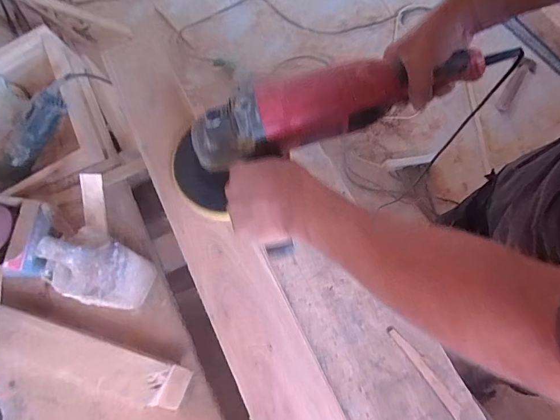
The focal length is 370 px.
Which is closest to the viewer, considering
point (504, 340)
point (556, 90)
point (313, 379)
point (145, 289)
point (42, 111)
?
point (504, 340)

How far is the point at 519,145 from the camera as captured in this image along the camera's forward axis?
1.530 m

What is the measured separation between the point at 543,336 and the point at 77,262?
0.473m

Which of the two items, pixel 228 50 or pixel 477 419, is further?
pixel 228 50

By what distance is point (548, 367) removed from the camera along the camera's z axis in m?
0.193

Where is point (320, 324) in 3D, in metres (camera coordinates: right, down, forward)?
(0.070, 0.193, 0.614)

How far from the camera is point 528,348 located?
0.647 ft

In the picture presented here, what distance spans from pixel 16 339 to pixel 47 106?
42.6 centimetres

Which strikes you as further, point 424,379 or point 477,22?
point 424,379

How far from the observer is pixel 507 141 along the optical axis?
1577mm

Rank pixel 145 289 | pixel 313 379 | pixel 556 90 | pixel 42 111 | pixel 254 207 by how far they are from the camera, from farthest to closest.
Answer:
pixel 556 90, pixel 42 111, pixel 145 289, pixel 313 379, pixel 254 207

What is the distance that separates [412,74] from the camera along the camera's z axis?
43.2 cm

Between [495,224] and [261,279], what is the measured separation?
1.217 ft

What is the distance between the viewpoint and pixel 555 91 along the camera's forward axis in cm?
152.3

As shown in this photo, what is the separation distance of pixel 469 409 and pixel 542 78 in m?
1.561

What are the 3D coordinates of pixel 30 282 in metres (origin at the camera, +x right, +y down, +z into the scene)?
(-0.421, 0.123, 0.648)

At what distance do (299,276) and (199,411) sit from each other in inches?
10.41

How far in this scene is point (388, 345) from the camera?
0.602 m

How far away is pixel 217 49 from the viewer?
1739 millimetres

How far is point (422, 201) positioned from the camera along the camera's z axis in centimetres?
140.6

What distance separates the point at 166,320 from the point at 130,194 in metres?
0.261

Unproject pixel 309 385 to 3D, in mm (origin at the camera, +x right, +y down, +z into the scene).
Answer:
(37, 211, 438)

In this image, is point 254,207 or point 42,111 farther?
point 42,111
